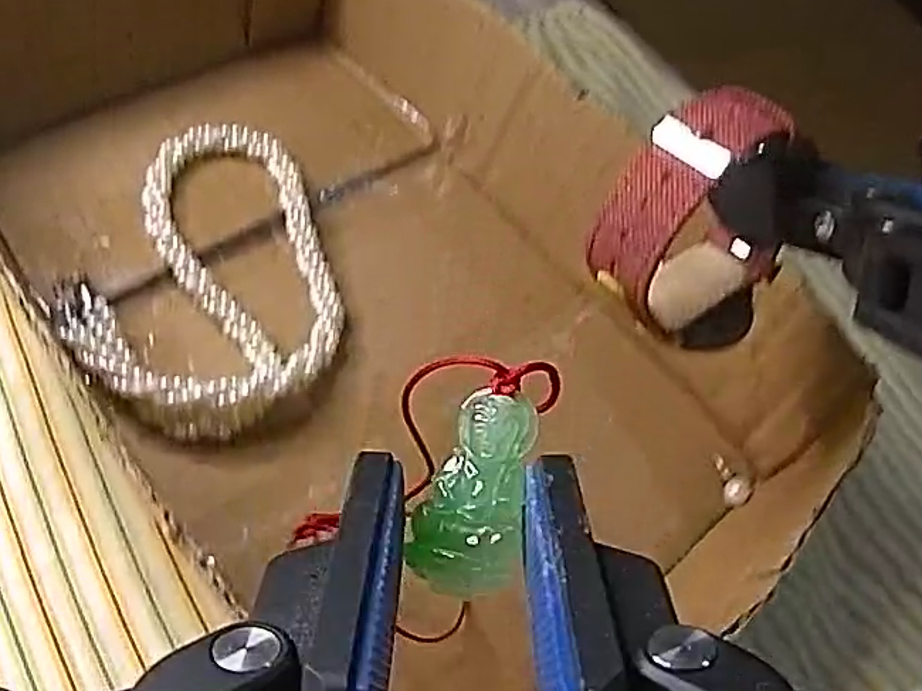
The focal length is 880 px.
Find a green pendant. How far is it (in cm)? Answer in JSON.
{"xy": [464, 544], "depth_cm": 11.8}
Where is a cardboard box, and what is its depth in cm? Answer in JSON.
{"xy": [464, 166], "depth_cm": 31.8}
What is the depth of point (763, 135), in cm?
16.6
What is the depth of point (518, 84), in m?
0.289
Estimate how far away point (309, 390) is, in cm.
24.6
